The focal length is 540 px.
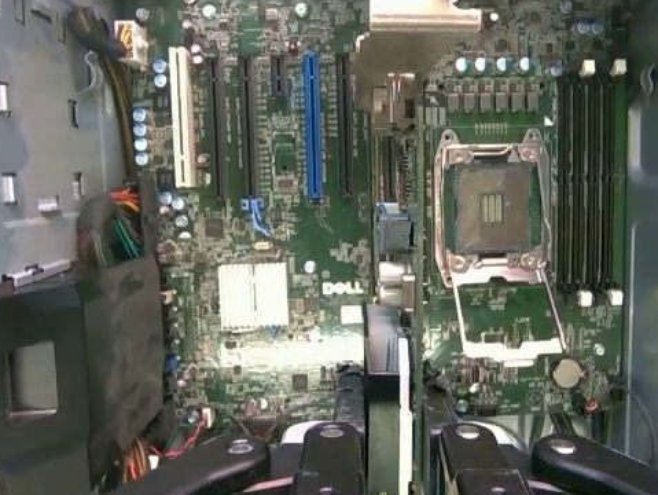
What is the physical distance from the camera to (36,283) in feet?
0.802

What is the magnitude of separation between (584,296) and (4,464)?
320 millimetres

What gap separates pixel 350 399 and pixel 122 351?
7.51 inches

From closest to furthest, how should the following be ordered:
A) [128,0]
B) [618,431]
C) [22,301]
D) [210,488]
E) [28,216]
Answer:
[210,488] < [22,301] < [28,216] < [128,0] < [618,431]

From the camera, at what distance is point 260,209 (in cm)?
35.3

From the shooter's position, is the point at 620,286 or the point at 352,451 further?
the point at 620,286

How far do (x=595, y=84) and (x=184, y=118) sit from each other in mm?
263

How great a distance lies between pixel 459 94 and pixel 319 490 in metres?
0.301

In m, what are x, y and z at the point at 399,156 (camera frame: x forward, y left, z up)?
(0.346, -0.046, 0.059)

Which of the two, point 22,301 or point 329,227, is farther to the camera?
point 329,227

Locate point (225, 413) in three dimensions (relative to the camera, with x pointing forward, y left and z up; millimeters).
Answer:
(372, 68, -111)

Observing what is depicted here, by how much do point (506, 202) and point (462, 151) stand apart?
0.146 ft

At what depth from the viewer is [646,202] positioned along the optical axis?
0.326m

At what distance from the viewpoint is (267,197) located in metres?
0.353

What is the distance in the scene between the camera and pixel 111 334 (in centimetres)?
27.5

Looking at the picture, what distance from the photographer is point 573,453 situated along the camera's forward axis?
0.095 metres

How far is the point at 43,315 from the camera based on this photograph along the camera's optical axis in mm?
234

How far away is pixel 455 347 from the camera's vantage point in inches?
14.22

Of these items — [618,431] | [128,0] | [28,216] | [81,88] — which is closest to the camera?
[28,216]

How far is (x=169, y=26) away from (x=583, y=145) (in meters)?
0.276

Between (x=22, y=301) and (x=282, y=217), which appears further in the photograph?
(x=282, y=217)

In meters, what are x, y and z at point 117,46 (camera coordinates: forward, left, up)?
(0.298, 0.116, 0.111)

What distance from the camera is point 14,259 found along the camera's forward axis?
9.44 inches
